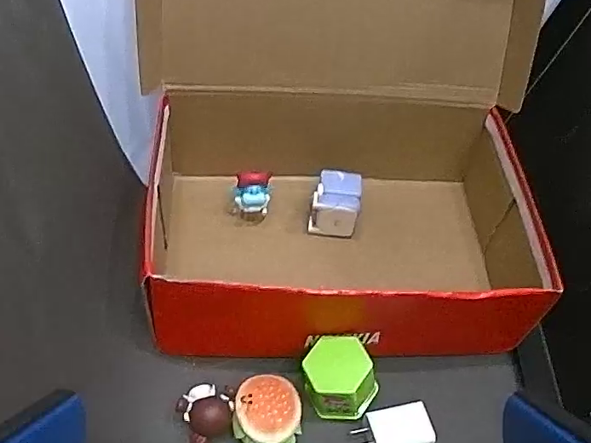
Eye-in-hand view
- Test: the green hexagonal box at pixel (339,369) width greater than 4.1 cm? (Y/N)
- Y
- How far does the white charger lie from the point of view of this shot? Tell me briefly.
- Roughly 41.8 cm from the viewpoint.
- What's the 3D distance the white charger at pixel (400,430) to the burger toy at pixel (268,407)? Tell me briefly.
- About 11.3 cm apart.
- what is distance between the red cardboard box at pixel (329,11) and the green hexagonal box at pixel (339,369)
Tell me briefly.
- Approximately 31.3 cm.
